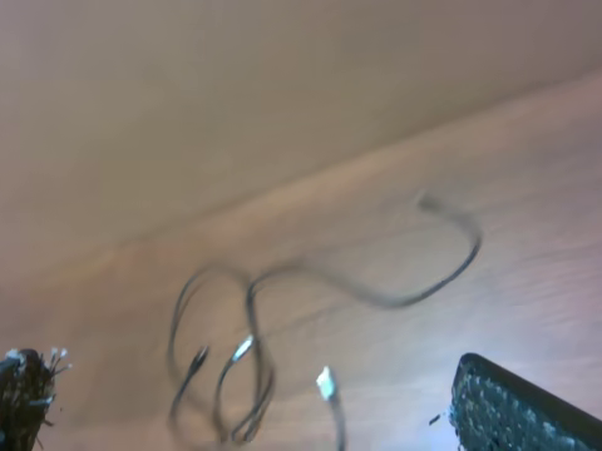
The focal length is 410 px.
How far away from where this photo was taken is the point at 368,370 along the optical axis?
542mm

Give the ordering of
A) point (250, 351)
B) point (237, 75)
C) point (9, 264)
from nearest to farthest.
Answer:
1. point (237, 75)
2. point (250, 351)
3. point (9, 264)

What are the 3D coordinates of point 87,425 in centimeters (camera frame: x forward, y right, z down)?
(67.9, -37.8, 35.5)

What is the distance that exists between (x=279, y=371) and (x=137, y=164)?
1.389 ft

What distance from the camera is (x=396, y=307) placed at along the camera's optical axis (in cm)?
56.7

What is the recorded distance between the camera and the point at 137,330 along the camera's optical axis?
740 mm

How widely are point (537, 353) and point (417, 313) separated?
5.31 inches

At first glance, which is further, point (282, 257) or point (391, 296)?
point (282, 257)

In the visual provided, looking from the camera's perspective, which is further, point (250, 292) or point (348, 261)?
point (250, 292)

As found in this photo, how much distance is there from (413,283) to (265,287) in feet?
0.763

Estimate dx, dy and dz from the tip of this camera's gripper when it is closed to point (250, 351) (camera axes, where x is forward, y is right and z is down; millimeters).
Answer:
(528, -69, 160)

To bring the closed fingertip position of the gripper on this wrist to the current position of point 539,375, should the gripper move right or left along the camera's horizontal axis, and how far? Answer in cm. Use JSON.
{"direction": "right", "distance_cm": 26.8}

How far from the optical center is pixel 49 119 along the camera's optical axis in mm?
595

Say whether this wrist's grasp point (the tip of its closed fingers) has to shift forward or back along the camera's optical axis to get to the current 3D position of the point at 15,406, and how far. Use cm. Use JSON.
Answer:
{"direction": "back", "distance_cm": 2.1}

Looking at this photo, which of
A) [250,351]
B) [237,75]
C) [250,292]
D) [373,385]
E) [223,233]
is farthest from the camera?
[223,233]

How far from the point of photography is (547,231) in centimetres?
53.9

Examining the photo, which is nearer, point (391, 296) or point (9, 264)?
point (391, 296)

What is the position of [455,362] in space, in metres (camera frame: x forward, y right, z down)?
(0.507, 0.183, 0.164)

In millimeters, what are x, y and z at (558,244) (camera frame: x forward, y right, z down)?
(526, 310, 24)

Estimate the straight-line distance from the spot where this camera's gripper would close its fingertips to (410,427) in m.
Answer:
0.467

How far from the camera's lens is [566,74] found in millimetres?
628

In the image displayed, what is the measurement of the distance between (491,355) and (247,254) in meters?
0.398

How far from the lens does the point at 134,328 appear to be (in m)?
0.745

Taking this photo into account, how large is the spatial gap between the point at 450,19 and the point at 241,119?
0.316 m

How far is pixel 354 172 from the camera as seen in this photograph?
2.332ft

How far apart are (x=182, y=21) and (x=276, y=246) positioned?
1.224ft

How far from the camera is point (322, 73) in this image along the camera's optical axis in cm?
58.2
